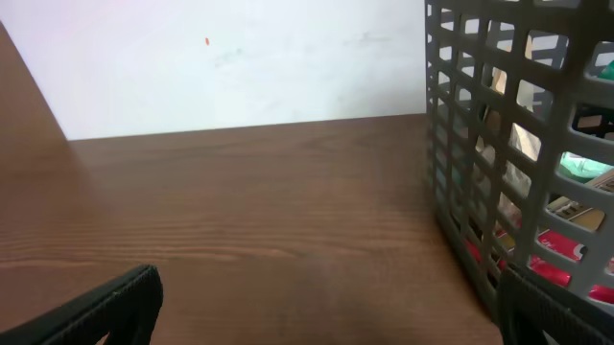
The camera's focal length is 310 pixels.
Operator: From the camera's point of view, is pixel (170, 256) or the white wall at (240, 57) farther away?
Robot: the white wall at (240, 57)
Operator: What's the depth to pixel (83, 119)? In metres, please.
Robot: about 0.634 metres
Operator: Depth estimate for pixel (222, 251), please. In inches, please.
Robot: about 13.5 inches
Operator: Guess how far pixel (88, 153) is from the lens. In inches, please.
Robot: about 23.4 inches
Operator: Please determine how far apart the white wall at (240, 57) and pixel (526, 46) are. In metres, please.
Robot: about 0.497 metres
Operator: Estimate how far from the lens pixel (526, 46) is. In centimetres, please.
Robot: about 14.3 centimetres
